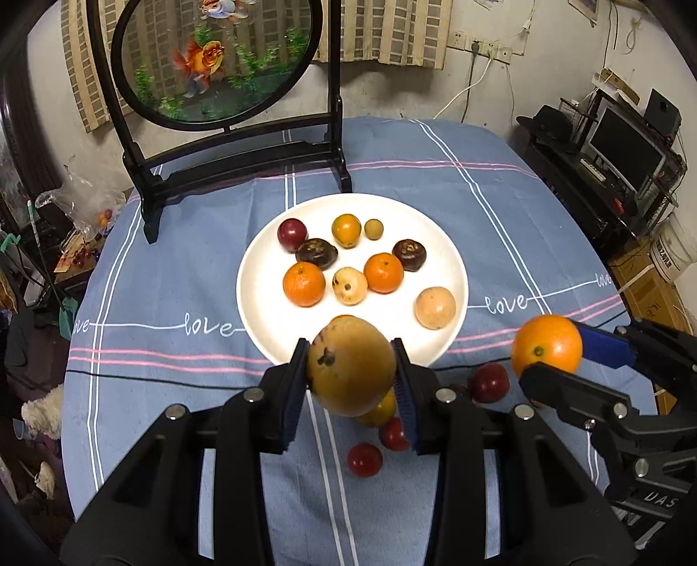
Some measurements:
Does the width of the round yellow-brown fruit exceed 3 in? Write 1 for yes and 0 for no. 0
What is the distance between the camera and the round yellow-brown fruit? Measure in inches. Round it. approximately 4 in
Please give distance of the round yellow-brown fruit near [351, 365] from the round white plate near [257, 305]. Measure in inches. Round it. approximately 8 in
